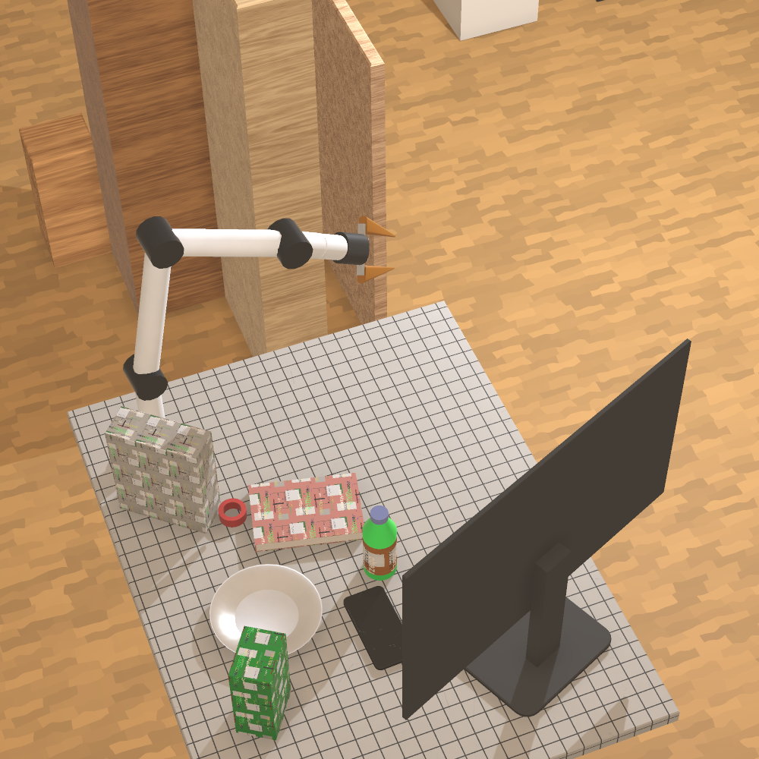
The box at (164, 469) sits 3.0 m from the camera.
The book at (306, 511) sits 3.1 m from the camera.
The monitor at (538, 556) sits 2.7 m from the camera.
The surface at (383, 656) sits 2.9 m from the camera.
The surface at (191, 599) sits 3.0 m from the camera.
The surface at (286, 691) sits 2.8 m from the camera.
